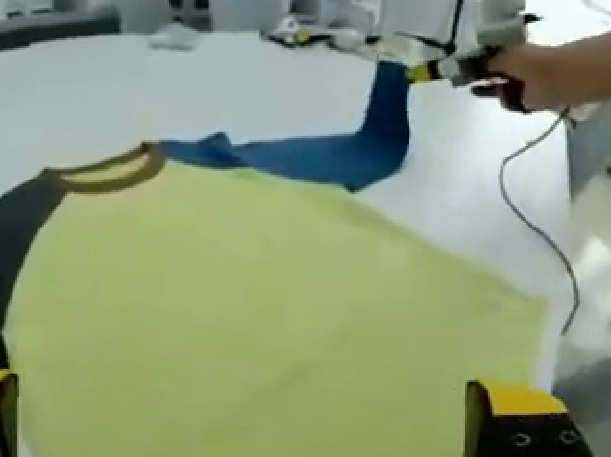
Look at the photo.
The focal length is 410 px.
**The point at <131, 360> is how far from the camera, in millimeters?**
207 mm

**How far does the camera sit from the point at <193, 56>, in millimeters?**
878 mm

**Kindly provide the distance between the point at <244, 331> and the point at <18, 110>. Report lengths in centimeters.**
46.9 cm

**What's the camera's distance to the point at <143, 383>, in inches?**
7.8 in

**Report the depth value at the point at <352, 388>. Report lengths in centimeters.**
23.1 cm

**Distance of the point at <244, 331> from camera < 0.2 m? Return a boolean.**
false

